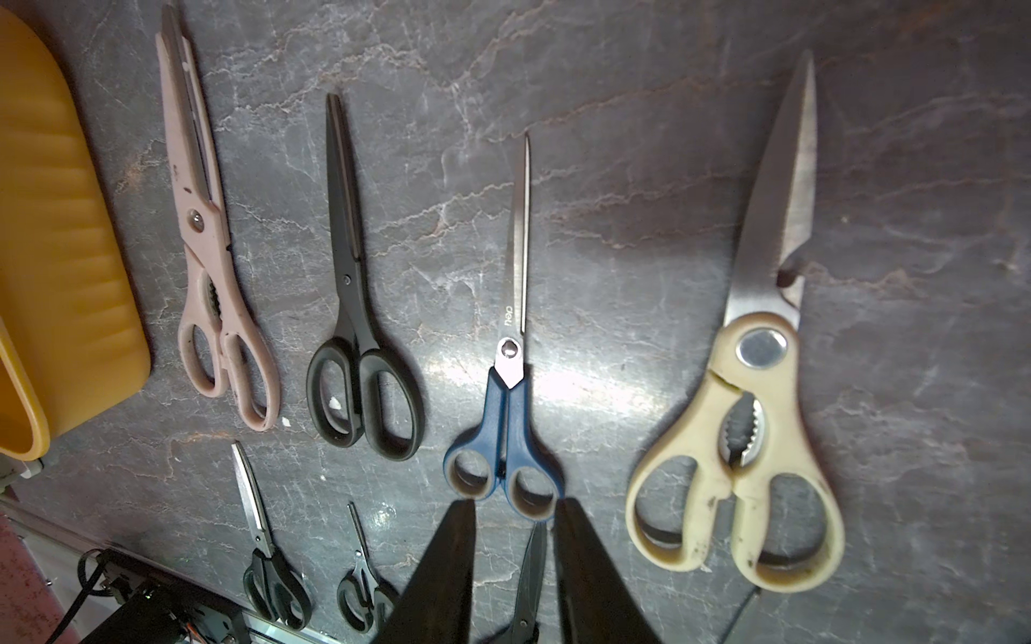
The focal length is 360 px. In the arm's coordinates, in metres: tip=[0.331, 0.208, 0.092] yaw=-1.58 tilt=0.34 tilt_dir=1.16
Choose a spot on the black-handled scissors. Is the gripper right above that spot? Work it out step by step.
Black-handled scissors: at (352, 350)
Spot straight below the gripper: (566, 375)
Offset right in the image ≈ -0.114 m
Offset up in the image ≈ 0.000 m
Image right, in the arm's axes = (cos(yaw), sin(yaw)) = (cos(-1.58), sin(-1.58)) = (-0.009, -1.000)
Image up, in the arm's axes = (-sin(yaw), cos(yaw)) = (1.000, -0.009)
Move = offset right × image right + offset up × image up = -0.114 × (-0.009, -1.000) + 0.000 × (1.000, -0.009) = (0.001, 0.114) m
Goal = tip + move = (0.331, 0.208) + (0.001, 0.114) = (0.332, 0.322) m
Distance to move = √(0.001² + 0.114²) = 0.114 m
Lined up (within 0.02 m)? 0.114 ≥ 0.02, so no
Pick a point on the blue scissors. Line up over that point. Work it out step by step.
Blue scissors: at (513, 457)
Spot straight below the gripper: (566, 375)
Offset right in the image ≈ -0.023 m
Offset up in the image ≈ -0.043 m
Image right, in the arm's axes = (cos(yaw), sin(yaw)) = (cos(-1.58), sin(-1.58)) = (-0.009, -1.000)
Image up, in the arm's axes = (-sin(yaw), cos(yaw)) = (1.000, -0.009)
Move = offset right × image right + offset up × image up = -0.023 × (-0.009, -1.000) + (-0.043) × (1.000, -0.009) = (-0.043, 0.023) m
Goal = tip + move = (0.331, 0.208) + (-0.043, 0.023) = (0.288, 0.231) m
Distance to move = √((-0.043)² + 0.023²) = 0.049 m
Lined up before the move (within 0.02 m)? 0.049 ≥ 0.02, so no
